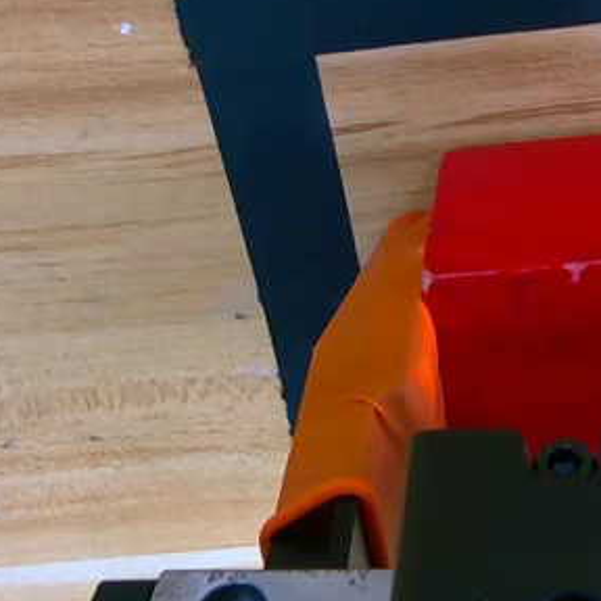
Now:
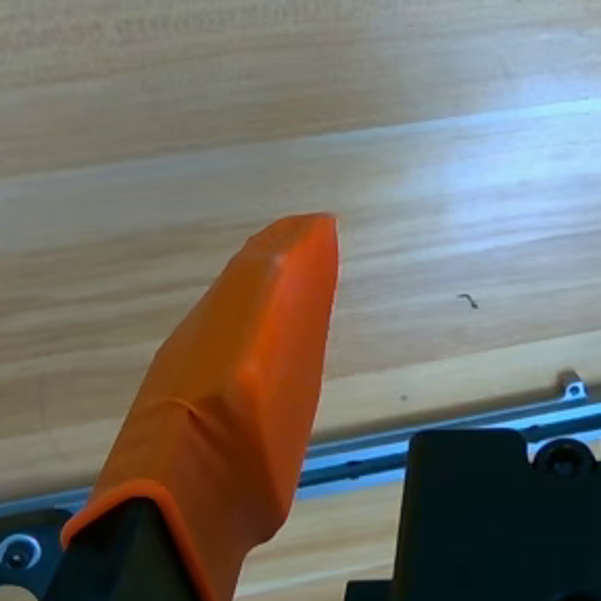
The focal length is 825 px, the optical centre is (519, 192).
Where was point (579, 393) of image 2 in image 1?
out of view
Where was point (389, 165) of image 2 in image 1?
out of view
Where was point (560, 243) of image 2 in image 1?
out of view
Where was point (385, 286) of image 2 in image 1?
out of view
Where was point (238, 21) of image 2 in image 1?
out of view
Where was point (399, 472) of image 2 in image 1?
out of view
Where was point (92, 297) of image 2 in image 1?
out of view
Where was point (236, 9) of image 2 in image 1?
out of view
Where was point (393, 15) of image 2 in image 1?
out of view
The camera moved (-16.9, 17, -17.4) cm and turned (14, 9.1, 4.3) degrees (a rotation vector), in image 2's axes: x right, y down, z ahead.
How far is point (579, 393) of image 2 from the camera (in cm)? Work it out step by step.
In image 1: out of view, so can't triangulate
Depth: about 32.2 cm
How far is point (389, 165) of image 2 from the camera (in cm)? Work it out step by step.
In image 1: out of view, so can't triangulate
Depth: about 29.9 cm
